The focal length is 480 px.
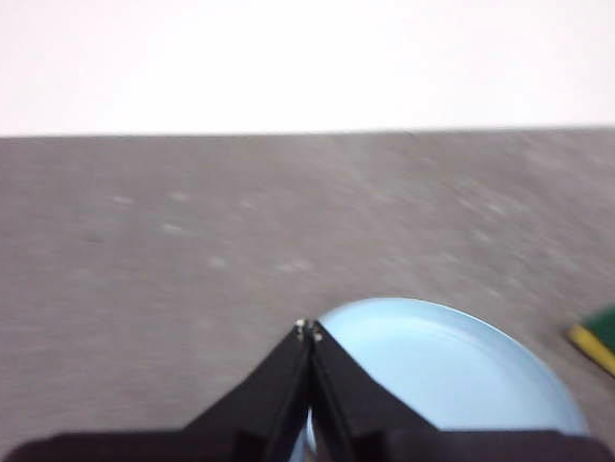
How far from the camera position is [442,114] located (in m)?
0.877

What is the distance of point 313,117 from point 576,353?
52.7 centimetres

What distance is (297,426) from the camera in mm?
106

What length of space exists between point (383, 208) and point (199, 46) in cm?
34.7

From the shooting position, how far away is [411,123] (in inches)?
34.11

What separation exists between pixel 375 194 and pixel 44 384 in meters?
0.443

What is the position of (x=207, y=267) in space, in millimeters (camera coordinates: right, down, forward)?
(-98, 36, 474)

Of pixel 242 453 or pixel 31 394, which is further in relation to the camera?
pixel 31 394

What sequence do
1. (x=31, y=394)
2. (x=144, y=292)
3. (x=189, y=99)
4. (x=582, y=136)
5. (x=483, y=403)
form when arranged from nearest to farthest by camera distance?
(x=31, y=394) < (x=483, y=403) < (x=144, y=292) < (x=189, y=99) < (x=582, y=136)

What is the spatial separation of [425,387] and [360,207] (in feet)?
0.946

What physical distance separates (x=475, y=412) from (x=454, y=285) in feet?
0.534

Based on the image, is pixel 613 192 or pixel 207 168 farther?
pixel 613 192

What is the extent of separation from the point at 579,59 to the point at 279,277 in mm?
775

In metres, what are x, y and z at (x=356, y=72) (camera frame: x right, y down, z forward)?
(0.079, -0.255, 0.782)

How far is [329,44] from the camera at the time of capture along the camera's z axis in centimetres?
74.5

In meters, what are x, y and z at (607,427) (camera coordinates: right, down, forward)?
(0.227, 0.149, 0.365)

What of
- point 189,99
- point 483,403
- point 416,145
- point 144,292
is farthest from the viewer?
point 416,145

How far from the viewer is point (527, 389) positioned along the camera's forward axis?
37.1cm

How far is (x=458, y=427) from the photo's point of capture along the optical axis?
0.343m

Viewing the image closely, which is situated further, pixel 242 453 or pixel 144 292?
pixel 144 292

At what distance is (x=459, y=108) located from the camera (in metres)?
0.881

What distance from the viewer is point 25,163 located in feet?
2.010

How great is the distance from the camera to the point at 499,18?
0.811m
